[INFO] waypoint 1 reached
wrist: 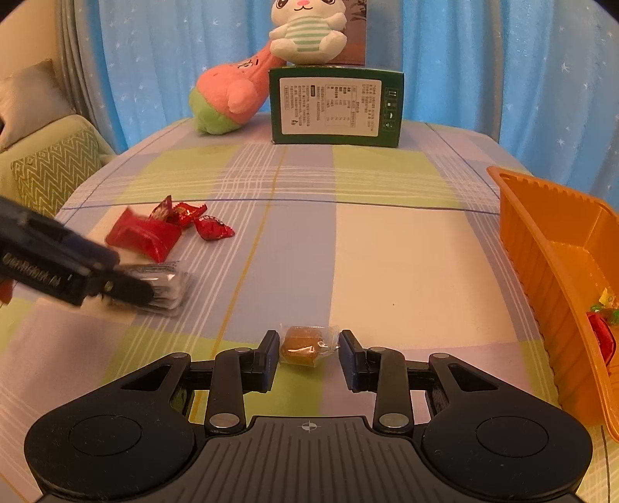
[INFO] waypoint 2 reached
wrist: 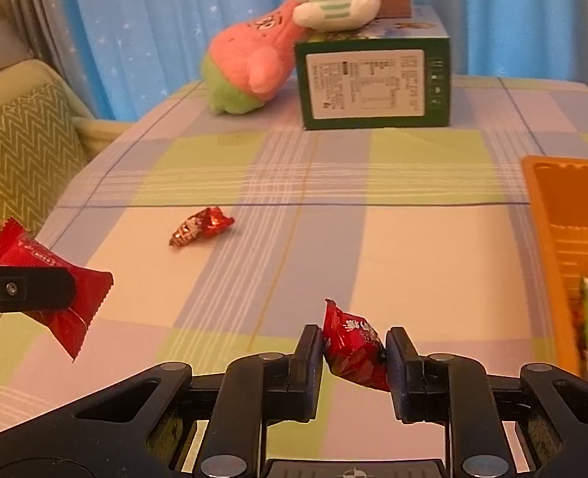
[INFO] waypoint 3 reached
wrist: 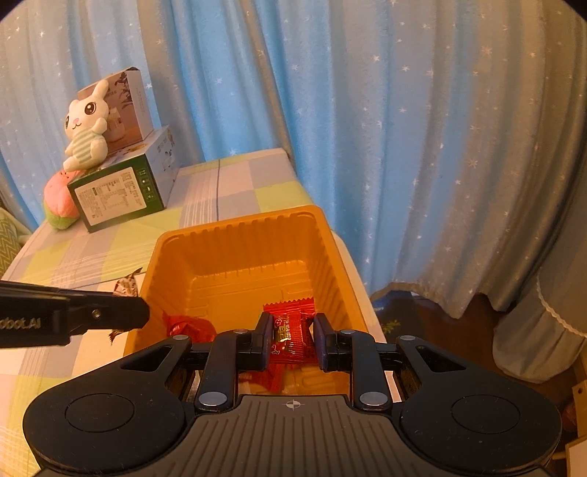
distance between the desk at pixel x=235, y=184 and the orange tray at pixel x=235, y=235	258 mm
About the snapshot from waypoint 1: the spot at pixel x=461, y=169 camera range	385 mm
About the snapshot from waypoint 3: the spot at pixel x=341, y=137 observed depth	749 mm
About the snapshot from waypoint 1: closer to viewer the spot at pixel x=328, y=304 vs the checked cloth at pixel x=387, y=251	the spot at pixel x=328, y=304
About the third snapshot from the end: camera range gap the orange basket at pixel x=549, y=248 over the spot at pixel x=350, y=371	51 mm
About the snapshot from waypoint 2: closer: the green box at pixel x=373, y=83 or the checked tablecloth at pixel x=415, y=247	the checked tablecloth
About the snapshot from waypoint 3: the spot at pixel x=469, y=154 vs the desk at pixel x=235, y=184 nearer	the desk at pixel x=235, y=184
